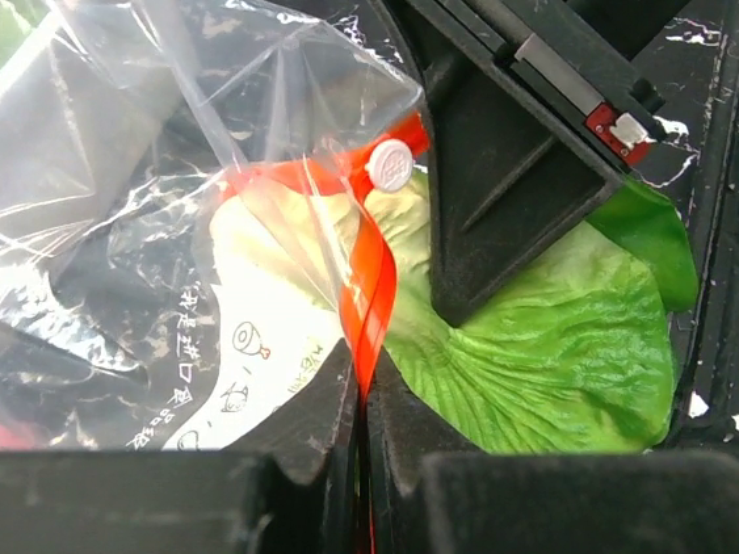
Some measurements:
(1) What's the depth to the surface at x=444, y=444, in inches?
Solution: 3.2
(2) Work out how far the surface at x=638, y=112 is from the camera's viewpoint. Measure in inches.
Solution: 6.1
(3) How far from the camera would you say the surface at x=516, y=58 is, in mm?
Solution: 163
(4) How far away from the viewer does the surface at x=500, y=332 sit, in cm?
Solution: 19.3
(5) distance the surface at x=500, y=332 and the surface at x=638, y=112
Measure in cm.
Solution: 8.0
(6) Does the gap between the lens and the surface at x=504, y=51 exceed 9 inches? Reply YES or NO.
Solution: NO.
